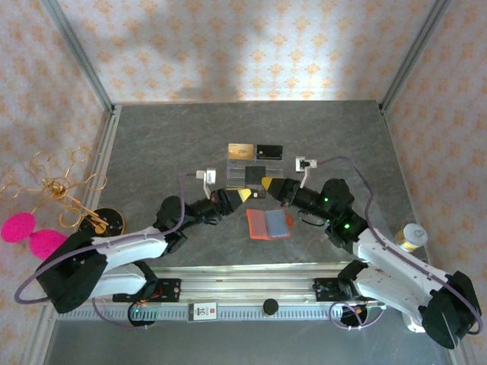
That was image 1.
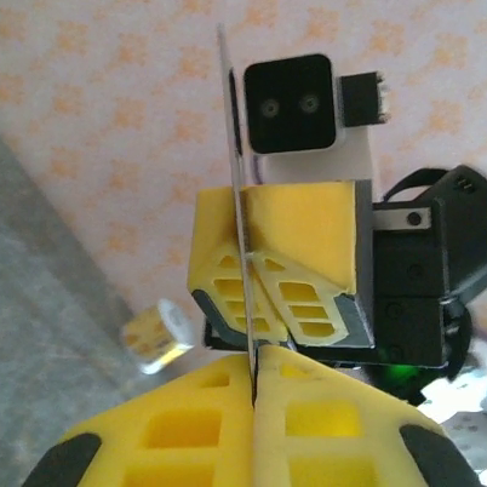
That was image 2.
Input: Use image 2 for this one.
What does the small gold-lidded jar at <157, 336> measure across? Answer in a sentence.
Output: I'd put it at 3.3 inches.
